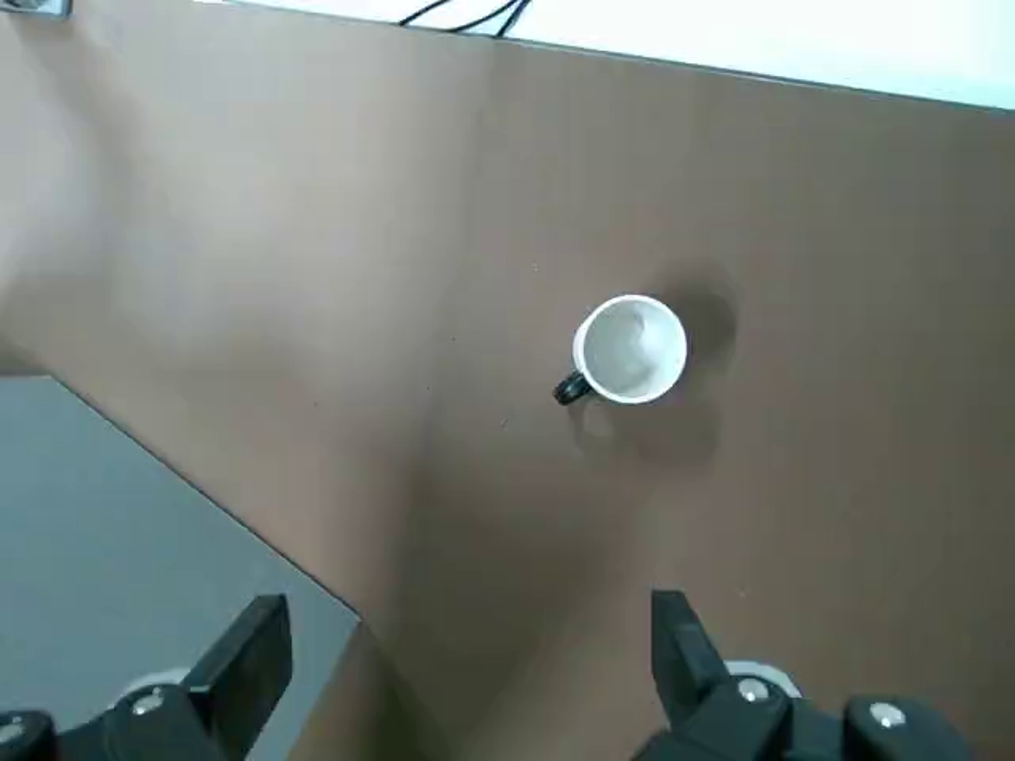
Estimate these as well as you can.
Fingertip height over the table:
18.4 inches
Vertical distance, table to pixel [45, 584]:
9.7 inches
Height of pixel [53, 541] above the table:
8.3 inches
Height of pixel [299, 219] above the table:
0.0 inches
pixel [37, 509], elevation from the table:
7.6 inches
